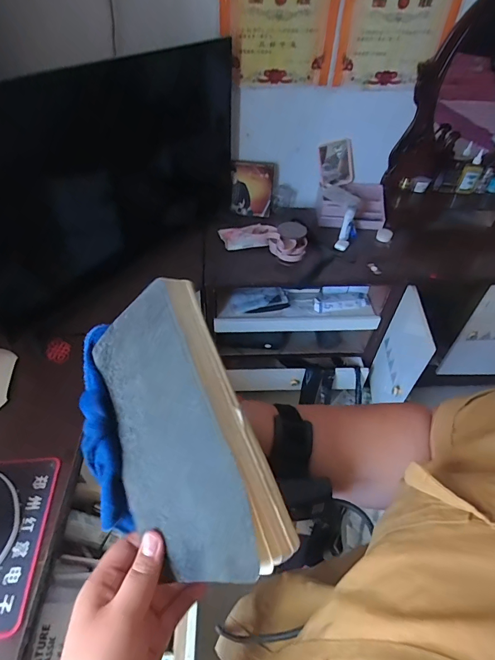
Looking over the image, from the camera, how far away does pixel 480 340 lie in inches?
58.90

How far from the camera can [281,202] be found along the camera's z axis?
1479mm

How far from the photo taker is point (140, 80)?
1.221 meters

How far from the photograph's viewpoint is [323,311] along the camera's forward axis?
143.0cm

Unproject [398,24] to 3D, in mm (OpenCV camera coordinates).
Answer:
(439, -886, 1092)

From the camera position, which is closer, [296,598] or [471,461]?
[471,461]

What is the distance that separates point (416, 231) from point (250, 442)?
149.2cm

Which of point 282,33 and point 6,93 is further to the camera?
point 6,93

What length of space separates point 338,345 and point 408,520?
4.373 ft

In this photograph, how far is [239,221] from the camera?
4.993ft

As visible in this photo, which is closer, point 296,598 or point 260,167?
point 296,598

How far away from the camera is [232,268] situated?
1.264 metres

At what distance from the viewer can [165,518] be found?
0.291 meters

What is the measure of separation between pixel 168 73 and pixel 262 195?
1.640ft

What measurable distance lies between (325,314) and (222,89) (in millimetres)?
827

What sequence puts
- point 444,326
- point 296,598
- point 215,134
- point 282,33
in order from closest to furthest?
point 296,598 < point 282,33 < point 215,134 < point 444,326

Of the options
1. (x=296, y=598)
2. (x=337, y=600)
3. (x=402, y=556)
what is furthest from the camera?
(x=296, y=598)

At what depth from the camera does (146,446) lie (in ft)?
0.988

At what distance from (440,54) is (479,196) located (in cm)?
54.4

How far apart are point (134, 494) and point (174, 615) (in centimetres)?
10.5

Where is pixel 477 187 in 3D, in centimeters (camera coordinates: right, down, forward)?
(91.1, -56.5, 148.8)

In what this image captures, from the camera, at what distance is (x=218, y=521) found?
0.844 ft

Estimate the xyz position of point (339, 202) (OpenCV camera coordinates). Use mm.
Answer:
(348, -483, 1428)
